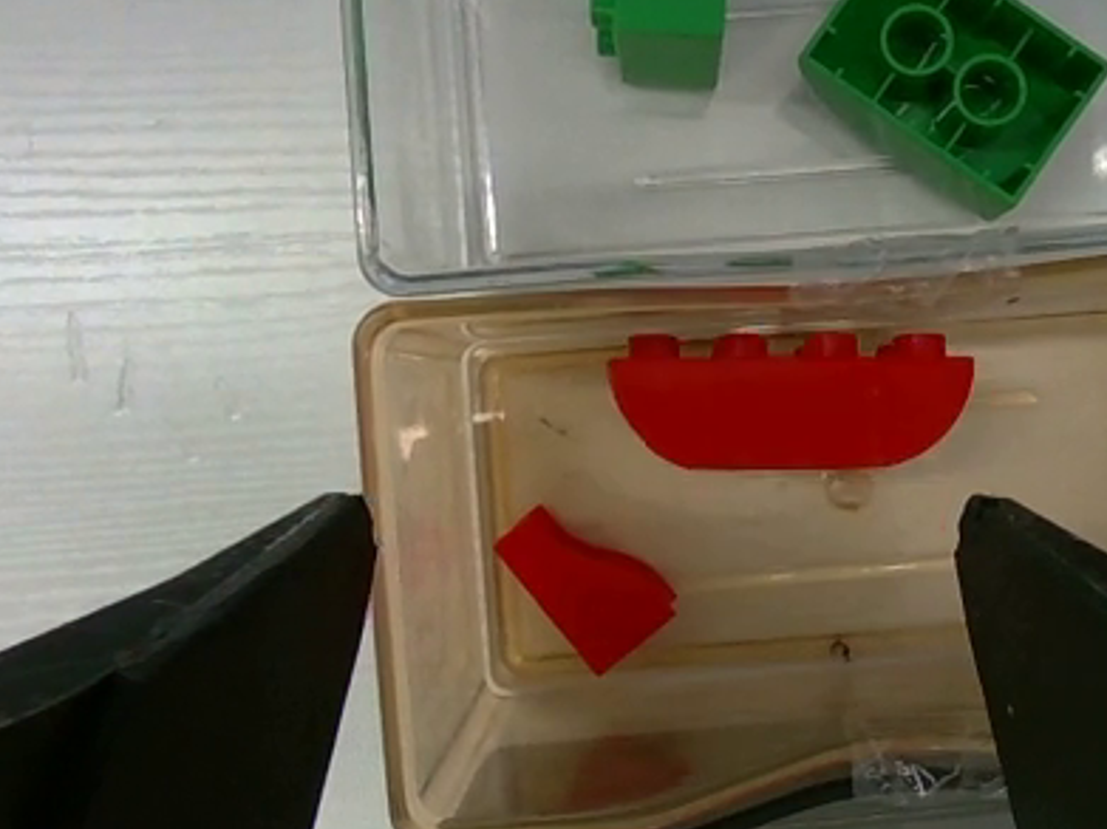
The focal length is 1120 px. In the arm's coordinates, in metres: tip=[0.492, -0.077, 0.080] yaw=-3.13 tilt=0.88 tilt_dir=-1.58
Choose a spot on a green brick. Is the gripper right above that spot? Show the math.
Green brick: pixel (930, 58)
Where the gripper would land: (654, 476)
Gap right in the image ≈ 0.053 m
Gap up in the image ≈ 0.080 m
Image right, in the arm's axes = (cos(yaw), sin(yaw)) = (cos(-3.13), sin(-3.13)) = (-1.000, -0.012)
Image up, in the arm's axes = (-sin(yaw), cos(yaw)) = (0.012, -1.000)
Move = gap right × image right + gap up × image up = 0.053 × (-1.000, -0.012) + 0.080 × (0.012, -1.000) = (-0.052, -0.081) m
New position = tip + move = (0.492, -0.077) + (-0.052, -0.081) = (0.440, -0.158) m
Length of the move = √((-0.052)² + (-0.081)²) = 0.096 m
Lined up (within 0.02 m)? 0.096 ≥ 0.02, so no
